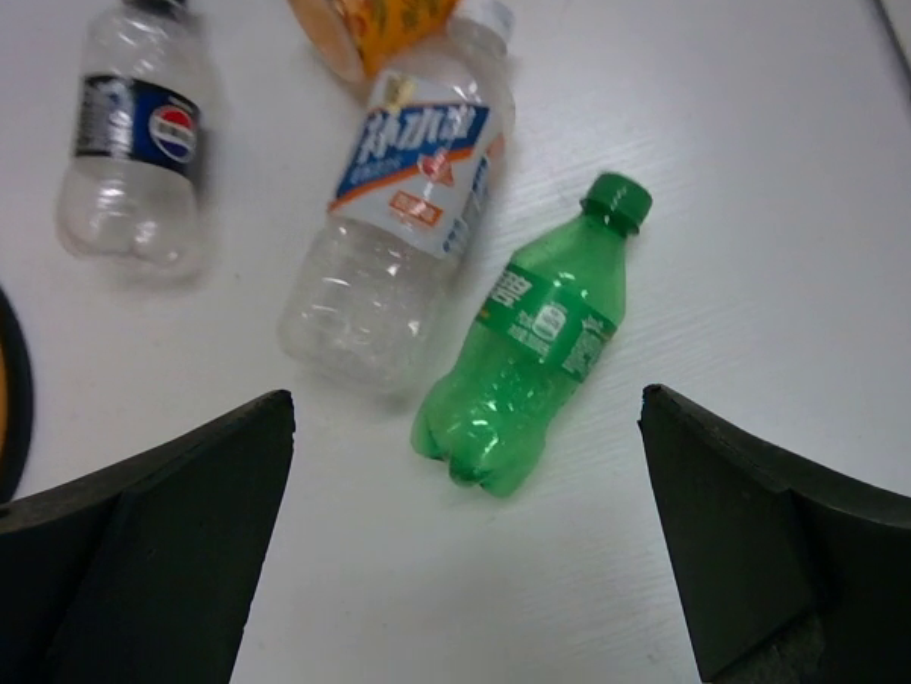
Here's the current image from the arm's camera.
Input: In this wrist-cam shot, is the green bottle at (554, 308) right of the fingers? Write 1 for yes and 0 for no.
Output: 1
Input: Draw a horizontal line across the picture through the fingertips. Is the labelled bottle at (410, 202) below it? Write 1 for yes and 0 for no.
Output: 0
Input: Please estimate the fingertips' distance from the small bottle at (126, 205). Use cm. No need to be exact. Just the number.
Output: 23
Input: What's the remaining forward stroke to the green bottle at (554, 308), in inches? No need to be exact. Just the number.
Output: 4
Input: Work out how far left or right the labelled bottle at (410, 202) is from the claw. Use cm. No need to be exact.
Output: 3 left
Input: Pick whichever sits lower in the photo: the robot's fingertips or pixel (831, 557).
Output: pixel (831, 557)
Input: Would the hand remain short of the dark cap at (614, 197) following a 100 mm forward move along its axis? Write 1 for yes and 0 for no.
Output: 1
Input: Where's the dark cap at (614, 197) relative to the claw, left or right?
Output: right
